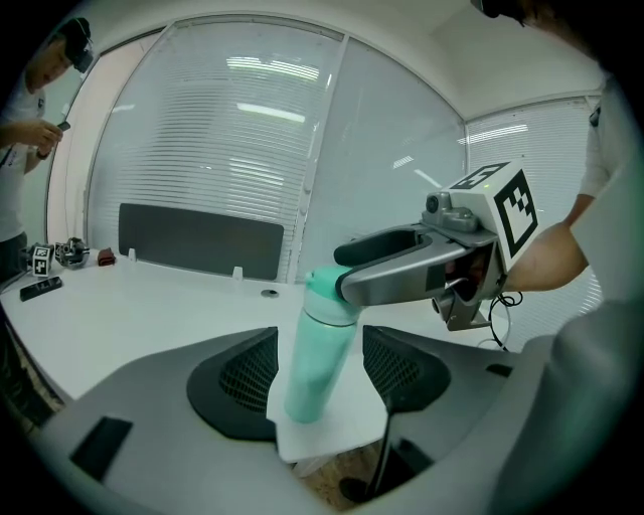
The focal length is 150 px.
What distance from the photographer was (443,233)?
0.109 meters

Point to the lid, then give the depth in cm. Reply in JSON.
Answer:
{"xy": [319, 290], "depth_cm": 12.7}

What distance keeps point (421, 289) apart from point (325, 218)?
622mm

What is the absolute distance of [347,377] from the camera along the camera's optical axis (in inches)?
9.98

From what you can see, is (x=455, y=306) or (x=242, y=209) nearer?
(x=455, y=306)

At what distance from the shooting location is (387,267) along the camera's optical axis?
9.7cm

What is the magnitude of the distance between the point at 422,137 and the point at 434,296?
118.6cm

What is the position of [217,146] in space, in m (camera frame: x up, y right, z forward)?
(0.460, -0.435, 0.485)

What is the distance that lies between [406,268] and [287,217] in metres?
0.607

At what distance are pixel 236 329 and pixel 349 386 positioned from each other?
285mm

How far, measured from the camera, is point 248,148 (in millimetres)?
525

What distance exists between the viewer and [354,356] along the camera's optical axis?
12.47 inches

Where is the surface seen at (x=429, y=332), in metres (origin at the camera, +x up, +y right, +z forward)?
(-0.278, 0.387, 0.440)

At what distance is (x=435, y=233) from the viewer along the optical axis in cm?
12.0

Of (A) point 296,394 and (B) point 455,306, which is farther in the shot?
(A) point 296,394

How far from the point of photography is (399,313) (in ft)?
1.859

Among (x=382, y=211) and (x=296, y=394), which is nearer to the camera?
(x=296, y=394)

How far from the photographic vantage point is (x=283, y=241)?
0.650 meters
